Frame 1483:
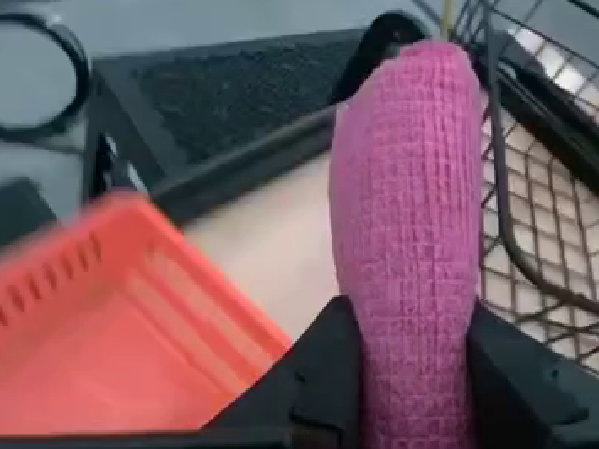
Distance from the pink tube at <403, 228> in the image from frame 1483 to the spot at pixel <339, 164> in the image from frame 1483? Roughly 21 millimetres.
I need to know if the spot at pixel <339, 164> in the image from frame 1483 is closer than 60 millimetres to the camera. no
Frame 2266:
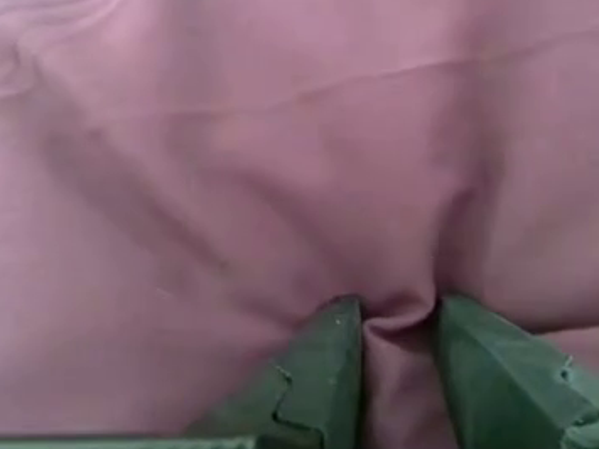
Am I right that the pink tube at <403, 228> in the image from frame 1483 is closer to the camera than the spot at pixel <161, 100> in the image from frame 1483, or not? yes
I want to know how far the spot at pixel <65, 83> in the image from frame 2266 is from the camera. Roughly 143 millimetres.
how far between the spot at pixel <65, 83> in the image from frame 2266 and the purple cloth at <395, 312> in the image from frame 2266 About 101 millimetres apart.
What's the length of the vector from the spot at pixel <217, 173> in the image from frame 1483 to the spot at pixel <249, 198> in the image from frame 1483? I get 27 millimetres.
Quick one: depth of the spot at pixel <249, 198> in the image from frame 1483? Close to 320 millimetres.
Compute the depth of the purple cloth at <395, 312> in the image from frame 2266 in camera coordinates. That's 113 millimetres.
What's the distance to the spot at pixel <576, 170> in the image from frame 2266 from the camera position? Somewhere near 111 millimetres.
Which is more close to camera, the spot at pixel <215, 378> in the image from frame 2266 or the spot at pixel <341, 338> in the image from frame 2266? The spot at pixel <341, 338> in the image from frame 2266, I think.
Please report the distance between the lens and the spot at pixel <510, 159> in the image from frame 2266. Somewhere near 115 millimetres.
